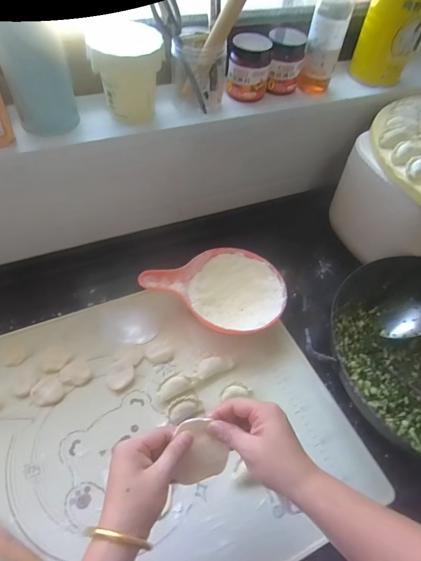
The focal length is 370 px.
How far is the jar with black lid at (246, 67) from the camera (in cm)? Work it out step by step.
Edge pixels: (251, 32), (244, 102)
Actual size ≈ 11.9 cm
Apparent size = √((251 - 244)² + (102 - 32)²) = 70 px
Distance from the camera = focal length · actual size / apparent size = 370 · 11.9 / 70 = 62.9 cm
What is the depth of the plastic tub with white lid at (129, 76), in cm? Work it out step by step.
Edge pixels: (124, 17), (124, 122)
Actual size ≈ 15.5 cm
Apparent size = 122 - 17 = 105 px
Distance from the camera = focal length · actual size / apparent size = 370 · 15.5 / 105 = 54.6 cm
